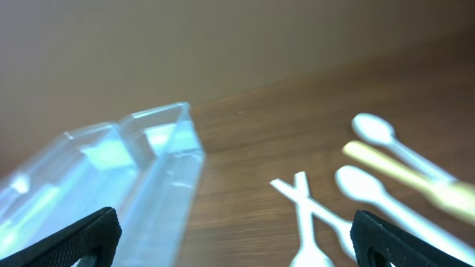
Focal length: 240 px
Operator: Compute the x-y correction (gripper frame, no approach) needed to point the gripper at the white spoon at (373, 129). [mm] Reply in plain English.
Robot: The sideways and vertical offset from the gripper's axis to the white spoon at (373, 129) is 193 millimetres right and 64 millimetres down.
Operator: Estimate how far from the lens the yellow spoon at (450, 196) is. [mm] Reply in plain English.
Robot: The yellow spoon at (450, 196) sits 232 millimetres from the camera.
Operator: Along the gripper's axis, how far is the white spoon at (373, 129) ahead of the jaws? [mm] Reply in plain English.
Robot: Along the tool axis, the white spoon at (373, 129) sits beyond the tool tip by 238 millimetres.
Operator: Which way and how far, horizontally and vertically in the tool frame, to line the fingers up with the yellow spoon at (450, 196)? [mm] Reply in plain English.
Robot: The sideways and vertical offset from the gripper's axis to the yellow spoon at (450, 196) is 209 millimetres right and 82 millimetres down.
